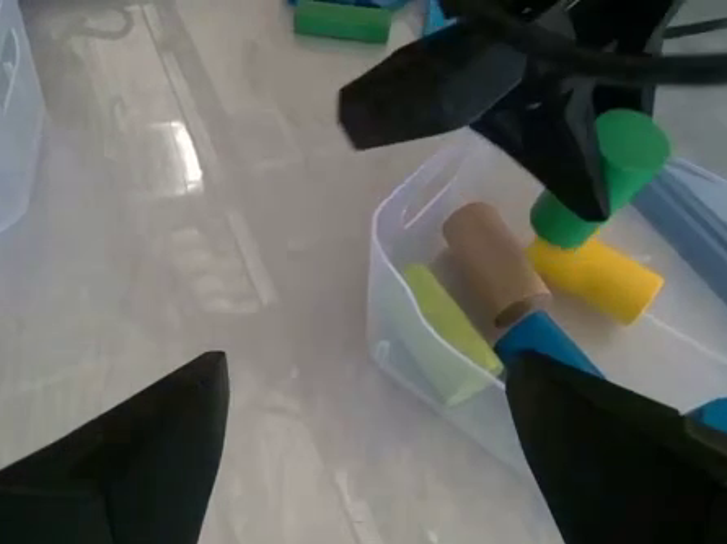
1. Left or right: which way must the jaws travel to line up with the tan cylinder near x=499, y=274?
Looks like right.
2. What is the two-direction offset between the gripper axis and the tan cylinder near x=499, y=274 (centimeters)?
The gripper should go 8.0 centimeters right and 2.6 centimeters down.
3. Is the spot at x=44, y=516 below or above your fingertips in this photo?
In the photo, the spot at x=44, y=516 is below the fingertips.
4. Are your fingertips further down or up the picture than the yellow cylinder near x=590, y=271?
In the picture, the fingertips appear further down.
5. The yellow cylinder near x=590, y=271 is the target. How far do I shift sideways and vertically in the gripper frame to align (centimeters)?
Go 12.9 centimeters right and 2.7 centimeters down.
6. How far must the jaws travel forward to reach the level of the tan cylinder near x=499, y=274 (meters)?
0.149 meters.
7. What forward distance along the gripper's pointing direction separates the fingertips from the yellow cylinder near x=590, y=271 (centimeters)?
Approx. 15.8 centimeters.
